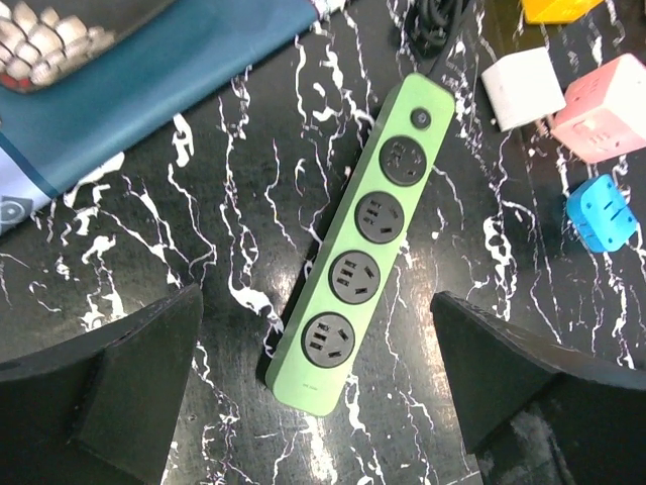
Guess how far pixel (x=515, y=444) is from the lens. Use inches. I'd say 3.5 in.
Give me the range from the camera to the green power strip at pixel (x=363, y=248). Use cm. 26.8 cm from the camera.
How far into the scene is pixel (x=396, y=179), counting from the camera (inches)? Maybe 10.8 in.
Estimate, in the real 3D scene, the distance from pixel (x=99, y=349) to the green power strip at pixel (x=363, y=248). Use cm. I'd say 20.0 cm.
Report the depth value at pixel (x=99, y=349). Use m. Somewhere near 0.084 m.
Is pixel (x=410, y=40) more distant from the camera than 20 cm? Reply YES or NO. YES
